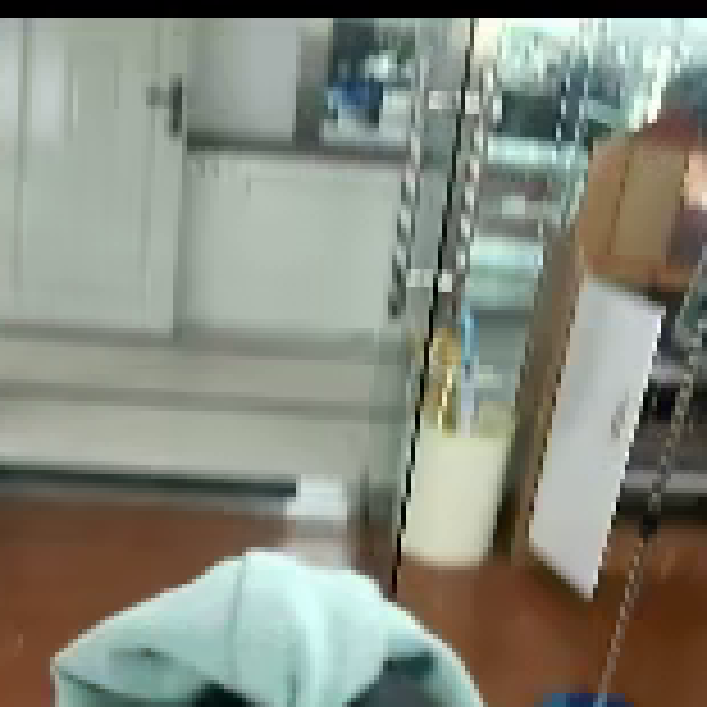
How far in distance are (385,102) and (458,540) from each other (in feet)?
2.48

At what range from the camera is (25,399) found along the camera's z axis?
2.08 metres

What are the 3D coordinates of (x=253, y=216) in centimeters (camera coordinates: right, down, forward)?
(-18.7, -25.3, 197.0)

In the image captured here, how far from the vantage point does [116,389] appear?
2.10 meters

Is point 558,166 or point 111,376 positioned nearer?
point 558,166

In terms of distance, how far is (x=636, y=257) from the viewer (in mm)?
1660

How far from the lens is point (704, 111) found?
1692 mm

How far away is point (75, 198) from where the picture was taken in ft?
6.51

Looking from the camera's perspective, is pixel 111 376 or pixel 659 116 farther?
pixel 111 376

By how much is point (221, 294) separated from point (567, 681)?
990 mm

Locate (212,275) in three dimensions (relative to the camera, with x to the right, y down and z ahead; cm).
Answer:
(-27.2, -14.8, 202.2)

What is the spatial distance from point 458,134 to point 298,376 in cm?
61.6

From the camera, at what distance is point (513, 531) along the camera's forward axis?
1.79m

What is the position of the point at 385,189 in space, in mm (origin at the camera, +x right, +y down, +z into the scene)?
(55, -287, 1883)

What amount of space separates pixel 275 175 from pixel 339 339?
1.081 feet

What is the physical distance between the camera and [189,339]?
206.3cm

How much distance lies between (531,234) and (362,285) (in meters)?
0.36

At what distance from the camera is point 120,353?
81.51 inches

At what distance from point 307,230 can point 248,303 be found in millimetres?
189

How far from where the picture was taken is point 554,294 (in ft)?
5.57
